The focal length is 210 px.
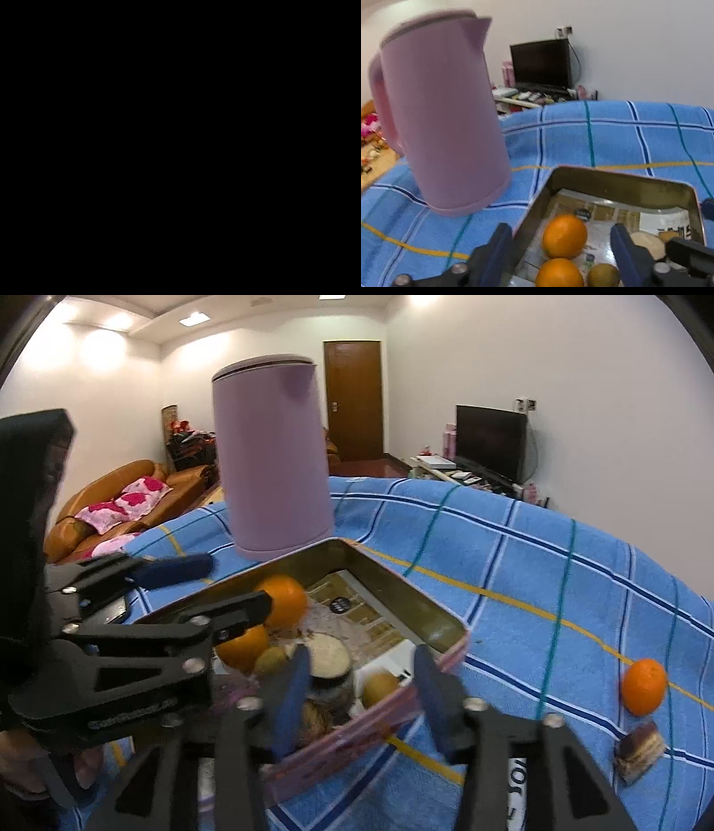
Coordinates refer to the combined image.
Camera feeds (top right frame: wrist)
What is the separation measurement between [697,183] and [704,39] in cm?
122.3

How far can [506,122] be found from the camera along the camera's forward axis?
36.6cm

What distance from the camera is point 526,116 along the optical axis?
0.355 meters

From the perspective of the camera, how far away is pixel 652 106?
319 mm

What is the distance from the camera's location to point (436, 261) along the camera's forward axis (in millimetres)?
168

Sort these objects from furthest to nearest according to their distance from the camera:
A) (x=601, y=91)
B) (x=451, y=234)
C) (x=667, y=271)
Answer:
(x=601, y=91) → (x=451, y=234) → (x=667, y=271)

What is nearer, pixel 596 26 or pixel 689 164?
pixel 689 164

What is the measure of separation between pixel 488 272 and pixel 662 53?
148.2 centimetres

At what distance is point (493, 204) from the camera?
0.244m

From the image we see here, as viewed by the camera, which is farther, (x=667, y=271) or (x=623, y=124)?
(x=623, y=124)

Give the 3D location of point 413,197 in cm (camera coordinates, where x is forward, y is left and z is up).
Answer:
(26.0, 18.6, -7.0)

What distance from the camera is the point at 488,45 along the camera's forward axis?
2589mm

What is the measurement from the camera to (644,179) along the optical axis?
7.05 inches

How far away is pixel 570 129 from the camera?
318 mm

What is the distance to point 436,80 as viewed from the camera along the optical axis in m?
0.175

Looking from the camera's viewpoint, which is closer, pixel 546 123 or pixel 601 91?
pixel 546 123

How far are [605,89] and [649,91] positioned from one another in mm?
377

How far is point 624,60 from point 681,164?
134.1 centimetres

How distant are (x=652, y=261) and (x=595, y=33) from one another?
1.695 metres

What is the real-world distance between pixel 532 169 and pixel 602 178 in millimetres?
120

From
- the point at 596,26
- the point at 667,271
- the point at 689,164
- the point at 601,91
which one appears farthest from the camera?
the point at 601,91

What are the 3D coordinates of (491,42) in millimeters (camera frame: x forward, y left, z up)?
(2527, 645, 1372)

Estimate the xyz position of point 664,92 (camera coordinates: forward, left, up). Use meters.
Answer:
(1.202, -0.849, 0.378)
